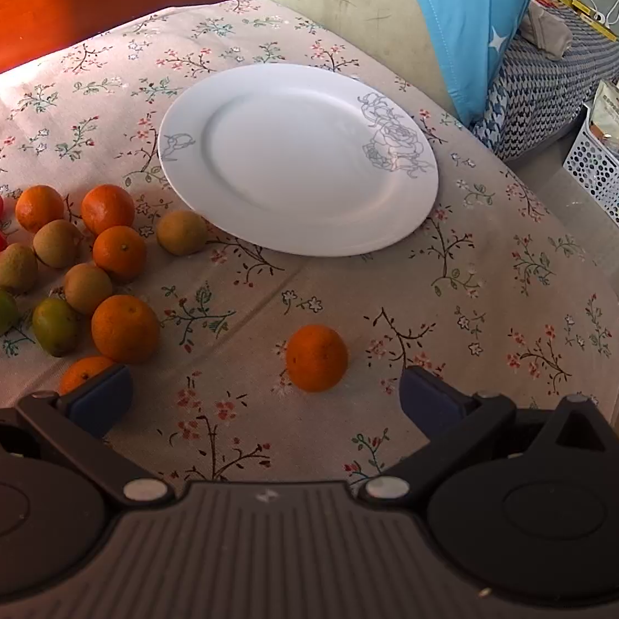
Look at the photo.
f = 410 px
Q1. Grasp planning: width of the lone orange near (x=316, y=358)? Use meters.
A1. 0.031

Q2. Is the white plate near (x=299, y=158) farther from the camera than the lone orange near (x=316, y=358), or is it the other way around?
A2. white plate

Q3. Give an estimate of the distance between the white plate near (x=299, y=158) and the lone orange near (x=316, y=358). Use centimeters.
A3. 15.9

